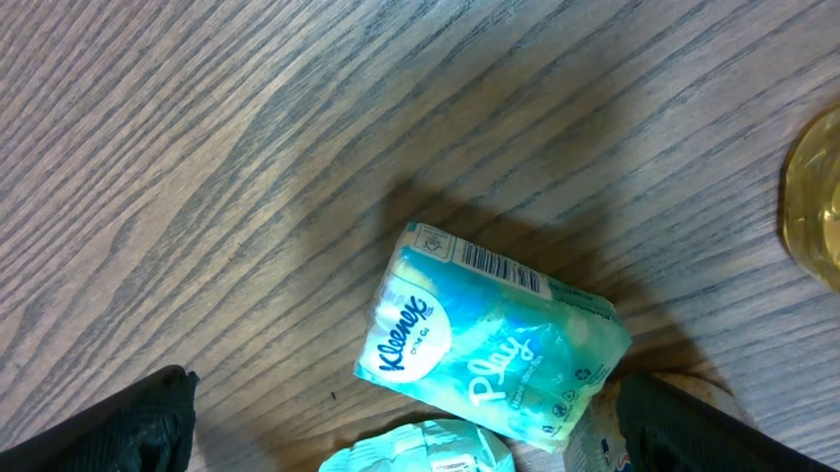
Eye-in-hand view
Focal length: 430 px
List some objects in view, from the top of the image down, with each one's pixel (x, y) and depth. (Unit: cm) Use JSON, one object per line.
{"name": "yellow glass object", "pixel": [811, 190], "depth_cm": 11.4}
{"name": "teal plastic package", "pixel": [458, 327], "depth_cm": 12.7}

